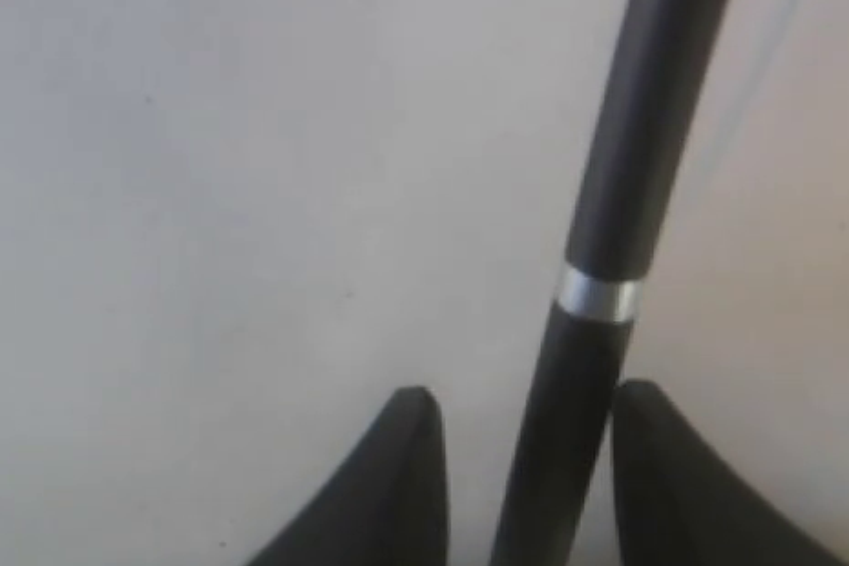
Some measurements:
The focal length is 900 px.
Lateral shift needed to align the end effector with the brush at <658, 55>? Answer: Should be 1.9 cm right.
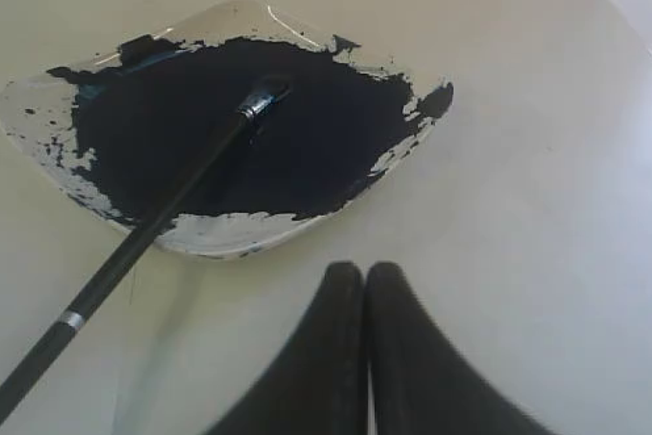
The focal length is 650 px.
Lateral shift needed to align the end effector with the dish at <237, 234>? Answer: Should be 6.0 cm left.
